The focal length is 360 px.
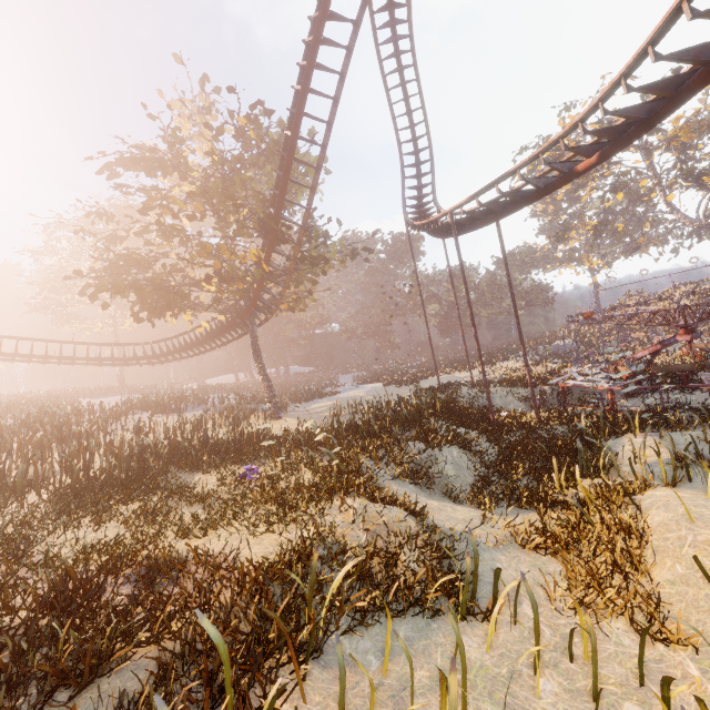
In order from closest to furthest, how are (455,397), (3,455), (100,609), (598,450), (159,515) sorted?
(100,609)
(159,515)
(598,450)
(3,455)
(455,397)

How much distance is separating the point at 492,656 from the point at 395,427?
397 inches

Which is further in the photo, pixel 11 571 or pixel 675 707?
pixel 11 571

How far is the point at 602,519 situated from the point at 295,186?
23.1m

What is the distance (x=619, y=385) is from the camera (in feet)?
50.4

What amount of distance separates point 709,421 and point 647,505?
20.5 ft

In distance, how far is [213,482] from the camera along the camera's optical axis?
1141 cm

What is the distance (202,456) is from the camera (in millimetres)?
13734

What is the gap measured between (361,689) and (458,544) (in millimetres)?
3946

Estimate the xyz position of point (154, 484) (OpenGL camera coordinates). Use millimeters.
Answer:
(-5931, -3828, -10516)

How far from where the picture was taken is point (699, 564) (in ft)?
16.6

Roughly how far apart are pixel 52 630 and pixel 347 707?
3582 millimetres

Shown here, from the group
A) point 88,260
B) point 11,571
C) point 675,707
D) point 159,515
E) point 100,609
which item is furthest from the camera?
point 88,260

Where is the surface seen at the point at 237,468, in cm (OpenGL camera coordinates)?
(-416, -404, -1261)

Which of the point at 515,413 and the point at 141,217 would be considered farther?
the point at 141,217

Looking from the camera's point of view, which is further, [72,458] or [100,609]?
[72,458]

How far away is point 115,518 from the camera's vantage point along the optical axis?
838 centimetres

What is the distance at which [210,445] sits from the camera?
14430 mm

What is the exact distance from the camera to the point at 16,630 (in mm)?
4078

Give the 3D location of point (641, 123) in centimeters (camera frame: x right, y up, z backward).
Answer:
(731, 589, -905)

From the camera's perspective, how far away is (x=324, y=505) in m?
7.60

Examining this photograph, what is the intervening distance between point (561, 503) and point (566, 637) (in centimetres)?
471

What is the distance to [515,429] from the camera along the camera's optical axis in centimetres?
1420
